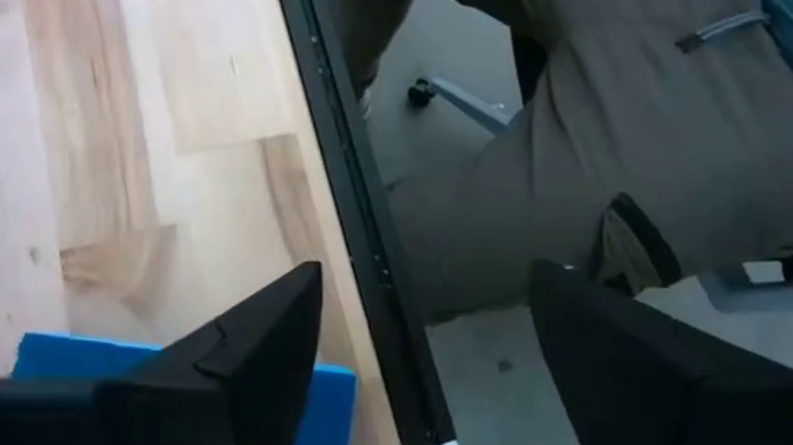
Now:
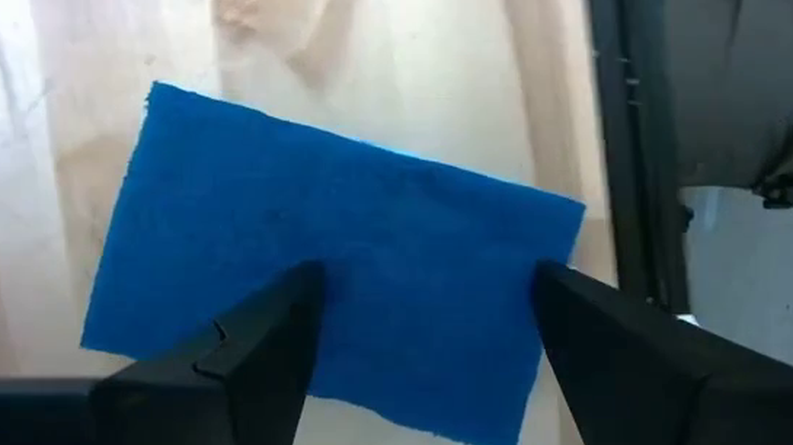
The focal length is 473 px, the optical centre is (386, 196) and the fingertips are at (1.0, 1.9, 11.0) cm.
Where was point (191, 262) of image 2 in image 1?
out of view
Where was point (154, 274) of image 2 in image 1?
out of view
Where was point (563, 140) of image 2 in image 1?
[338, 327]
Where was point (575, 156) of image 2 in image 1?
[348, 337]
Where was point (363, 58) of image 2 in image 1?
[180, 289]
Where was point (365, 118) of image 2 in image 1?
[184, 332]
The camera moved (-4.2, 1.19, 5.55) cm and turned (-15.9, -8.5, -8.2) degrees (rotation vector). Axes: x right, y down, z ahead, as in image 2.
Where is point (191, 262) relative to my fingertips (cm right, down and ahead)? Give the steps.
In image 1: out of view, so can't triangulate
Depth by eye ≈ 10.5 cm
Right of the camera = (x − centre x) × depth ÷ focal length = (191 − 386) × 10.5 ÷ 473 = -4.3 cm
Down from the camera = (y − centre y) × depth ÷ focal length = (262 − 196) × 10.5 ÷ 473 = 1.5 cm
Offset = (right, down, depth) − fingertips = (-4.3, 1.5, 10.5) − (1.0, 1.9, 11.0) = (-5.3, -0.4, -0.5) cm
Between the fingers? no
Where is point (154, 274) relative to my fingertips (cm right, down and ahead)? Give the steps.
In image 1: out of view, so can't triangulate
Depth by eye ≈ 10.4 cm
Right of the camera = (x − centre x) × depth ÷ focal length = (154 − 386) × 10.4 ÷ 473 = -5.1 cm
Down from the camera = (y − centre y) × depth ÷ focal length = (274 − 196) × 10.4 ÷ 473 = 1.7 cm
Offset = (right, down, depth) − fingertips = (-5.1, 1.7, 10.4) − (1.0, 1.9, 11.0) = (-6.1, -0.2, -0.6) cm
Between the fingers? no
